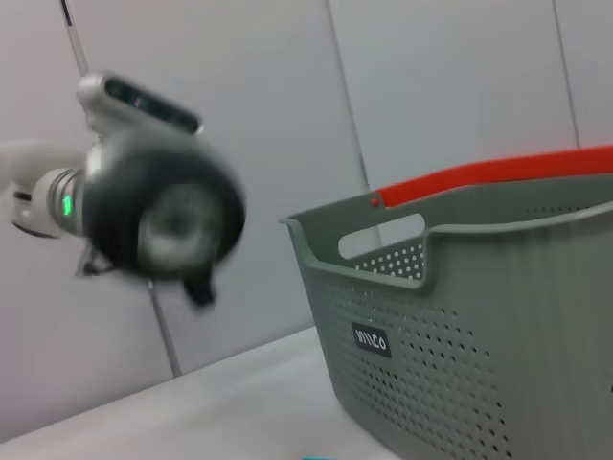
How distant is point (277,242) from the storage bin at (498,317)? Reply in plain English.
Close to 0.584 m.
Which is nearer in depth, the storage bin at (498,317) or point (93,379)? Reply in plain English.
The closer one is the storage bin at (498,317).
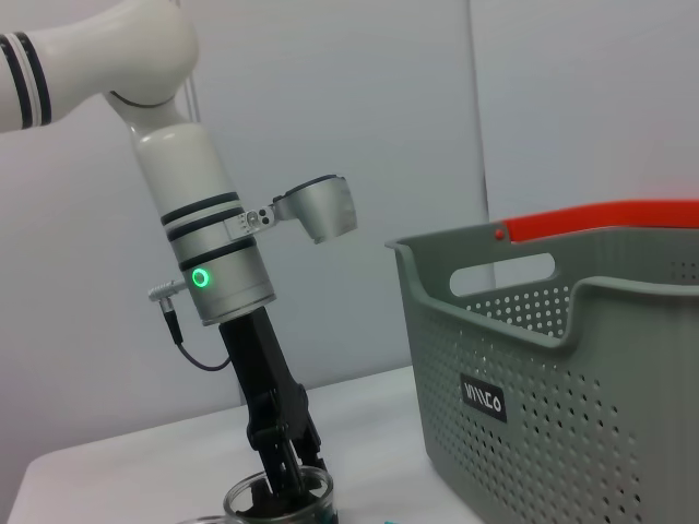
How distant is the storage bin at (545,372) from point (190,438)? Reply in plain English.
Close to 0.487 m.
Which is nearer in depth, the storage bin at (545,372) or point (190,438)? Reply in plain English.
The closer one is the storage bin at (545,372).
